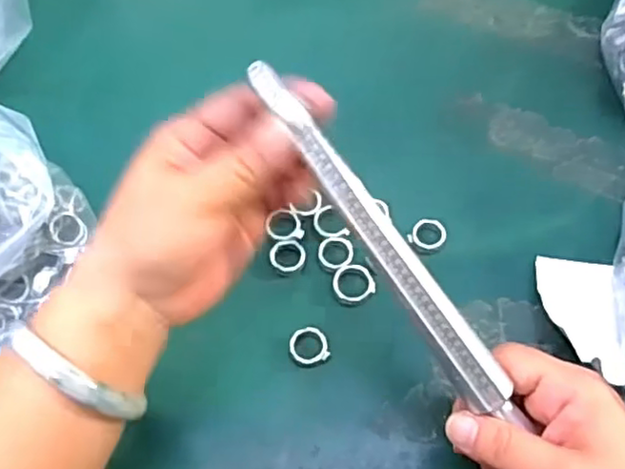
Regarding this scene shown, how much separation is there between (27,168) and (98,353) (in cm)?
13.6

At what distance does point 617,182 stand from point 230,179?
0.890 feet

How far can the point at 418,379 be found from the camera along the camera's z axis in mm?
356

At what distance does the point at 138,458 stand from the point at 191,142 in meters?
0.172

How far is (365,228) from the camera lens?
277 millimetres

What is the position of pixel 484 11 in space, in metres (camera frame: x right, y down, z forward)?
(0.129, -0.167, 0.481)

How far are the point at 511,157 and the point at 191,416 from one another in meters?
0.256

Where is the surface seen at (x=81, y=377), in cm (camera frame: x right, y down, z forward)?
(-9.4, 5.8, 26.4)

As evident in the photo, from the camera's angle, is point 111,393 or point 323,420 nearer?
point 111,393

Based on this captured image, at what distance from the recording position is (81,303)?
0.876 ft

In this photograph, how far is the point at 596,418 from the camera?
274 millimetres

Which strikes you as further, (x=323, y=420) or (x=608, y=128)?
(x=608, y=128)

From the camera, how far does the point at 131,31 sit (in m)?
0.470

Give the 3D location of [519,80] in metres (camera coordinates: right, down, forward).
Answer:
(0.145, -0.108, 0.450)

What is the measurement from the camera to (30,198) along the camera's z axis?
13.65 inches

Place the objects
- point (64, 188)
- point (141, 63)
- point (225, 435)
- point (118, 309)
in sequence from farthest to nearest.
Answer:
point (141, 63) > point (64, 188) > point (225, 435) > point (118, 309)

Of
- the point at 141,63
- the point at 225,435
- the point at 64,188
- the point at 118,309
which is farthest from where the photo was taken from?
the point at 141,63

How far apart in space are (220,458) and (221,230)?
0.139 metres

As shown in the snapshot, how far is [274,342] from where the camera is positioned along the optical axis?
36.9 cm

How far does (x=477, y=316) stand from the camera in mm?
373

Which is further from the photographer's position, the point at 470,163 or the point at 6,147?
the point at 470,163

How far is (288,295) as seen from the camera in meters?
0.380

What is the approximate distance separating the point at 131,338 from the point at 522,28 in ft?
1.181
